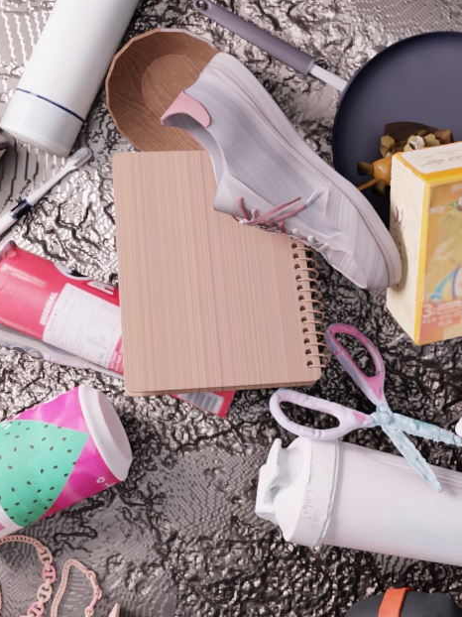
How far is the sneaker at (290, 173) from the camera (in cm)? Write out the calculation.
Opposite edges: (192, 83), (382, 290)
Physical size parallel to the image plane ≈ 22.5 cm
Size in pixels = sqrt((382 - 192)^2 + (290 - 83)^2) = 281 px
Focal length ≈ 910 px
Depth = focal length * physical size / size in pixels = 910 * 22.5 / 281 = 72.9 cm
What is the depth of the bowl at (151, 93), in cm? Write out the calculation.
Opposite edges: (162, 28), (162, 151)
Physical size parallel to the image plane ≈ 10.8 cm
Size in pixels = 151 - 28 = 123 px
Depth = focal length * physical size / size in pixels = 910 * 10.8 / 123 = 79.9 cm
